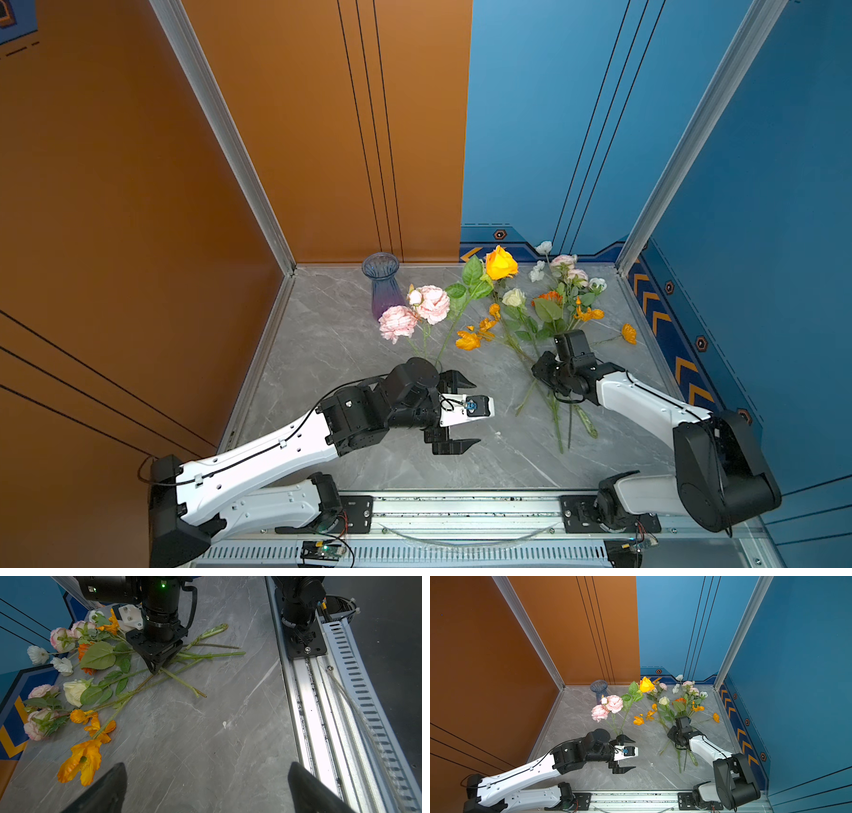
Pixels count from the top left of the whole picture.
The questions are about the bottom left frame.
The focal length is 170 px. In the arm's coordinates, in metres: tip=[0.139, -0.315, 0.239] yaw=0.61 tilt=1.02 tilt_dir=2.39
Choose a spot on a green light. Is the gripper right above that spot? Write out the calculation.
Green light: pixel (163, 585)
Where the gripper would land: (248, 776)
Gap right in the picture ~ -0.063 m
Gap up in the picture ~ 0.207 m
Picture right, in the arm's axes = (cos(yaw), sin(yaw)) = (cos(0.61), sin(0.61)) = (0.820, 0.573)
Picture up, in the arm's axes = (-sin(yaw), cos(yaw)) = (-0.573, 0.820)
Move = gap right * picture right + gap up * picture up = -0.063 * (0.820, 0.573) + 0.207 * (-0.573, 0.820) = (-0.170, 0.134) m
Goal = tip + move = (0.139, -0.315) + (-0.170, 0.134) = (-0.031, -0.181) m
Length of the move = sqrt((-0.170)**2 + 0.134**2) = 0.216 m
Lined up (within 0.02 m)? 0.216 >= 0.02, so no
